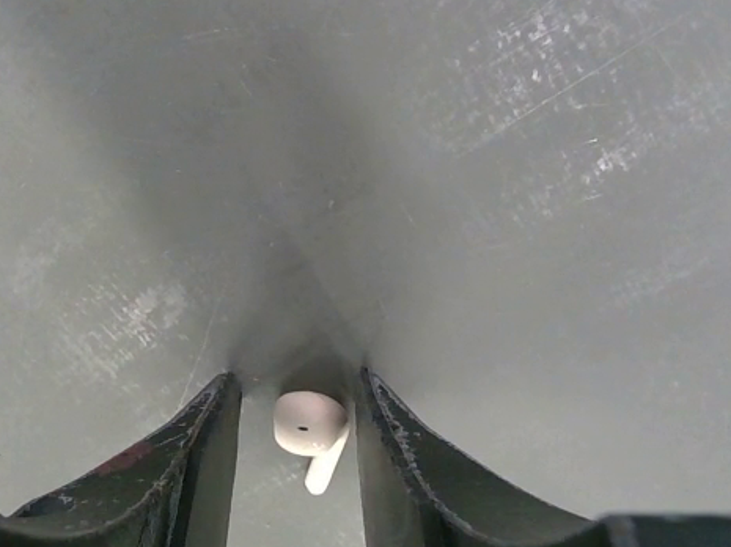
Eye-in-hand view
Q: Tell me the distance between the camera and the surface at (261, 134). Measure in centimeters. Reply in plain English.
A: In this image, the depth of the surface at (261, 134) is roughly 12.6 centimeters.
Q: camera to the surface at (489, 55) distance pls
Measure in centimeters. Reply in plain English.
A: Judging by eye, the surface at (489, 55) is 12.1 centimeters from the camera.
Q: closest to cam between the surface at (68, 332) and the surface at (235, 43)? Reply in plain English.
A: Comparing the surface at (68, 332) and the surface at (235, 43), the smaller distance from the camera belongs to the surface at (235, 43).
Q: Please estimate how far the surface at (68, 332) lies from the surface at (406, 271). Measure in centimeters. Reply in plain English.
A: The real-world distance between the surface at (68, 332) and the surface at (406, 271) is approximately 8.3 centimeters.
Q: I need the actual distance from the surface at (175, 167) to the surface at (261, 134), not the on-screen one. Measure in centimeters. Reply in plain English.
A: The surface at (175, 167) and the surface at (261, 134) sit about 2.0 centimeters from each other.
